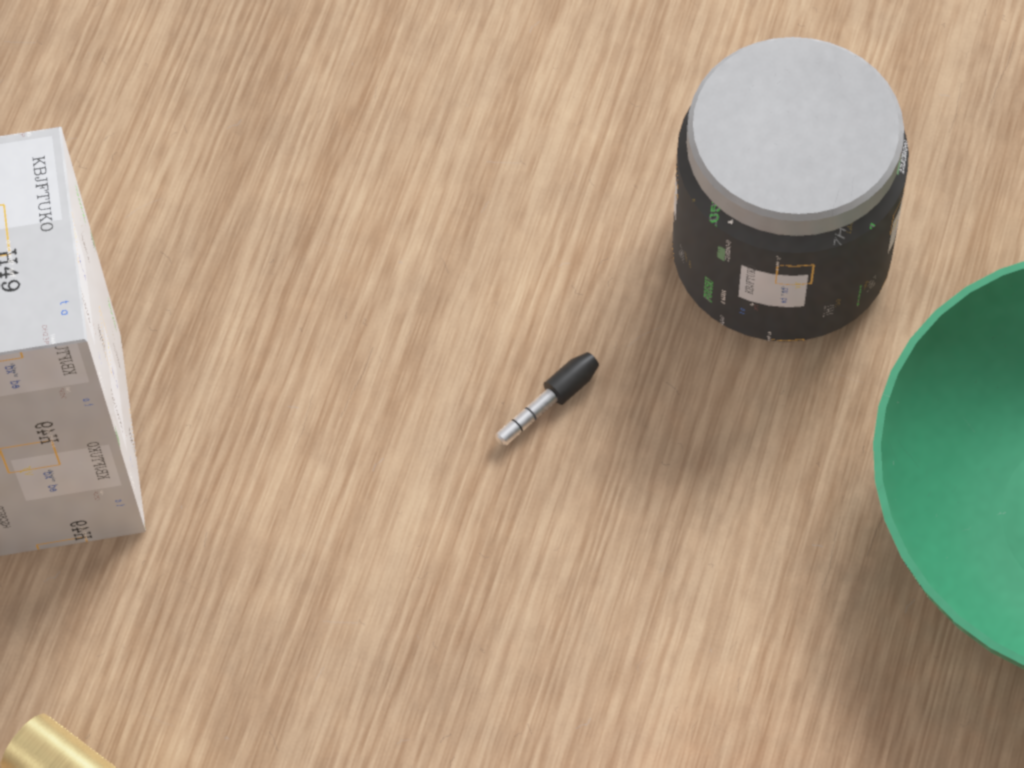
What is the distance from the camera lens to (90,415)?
1112mm

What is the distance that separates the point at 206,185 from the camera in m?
1.28

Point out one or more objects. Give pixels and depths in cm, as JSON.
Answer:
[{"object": "plug", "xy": [552, 394], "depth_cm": 122.1}]

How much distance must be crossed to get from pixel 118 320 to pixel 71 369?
0.564 ft

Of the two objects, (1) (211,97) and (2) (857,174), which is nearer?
(2) (857,174)

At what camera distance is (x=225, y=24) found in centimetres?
131.5

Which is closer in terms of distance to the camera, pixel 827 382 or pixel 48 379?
pixel 48 379

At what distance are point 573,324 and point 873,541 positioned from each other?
0.498 ft

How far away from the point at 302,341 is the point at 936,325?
256mm

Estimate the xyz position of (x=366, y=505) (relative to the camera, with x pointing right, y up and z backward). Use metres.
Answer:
(-0.057, -0.048, -1.210)

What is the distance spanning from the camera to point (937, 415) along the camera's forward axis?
3.928 ft

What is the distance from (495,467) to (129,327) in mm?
162

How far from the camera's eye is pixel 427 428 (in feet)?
4.02

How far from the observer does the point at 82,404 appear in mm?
1104

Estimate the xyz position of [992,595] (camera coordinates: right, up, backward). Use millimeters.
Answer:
(184, -81, -1176)

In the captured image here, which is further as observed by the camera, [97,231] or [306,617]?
[97,231]

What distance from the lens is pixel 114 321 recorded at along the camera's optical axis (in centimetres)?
122.2

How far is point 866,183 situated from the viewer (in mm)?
1159
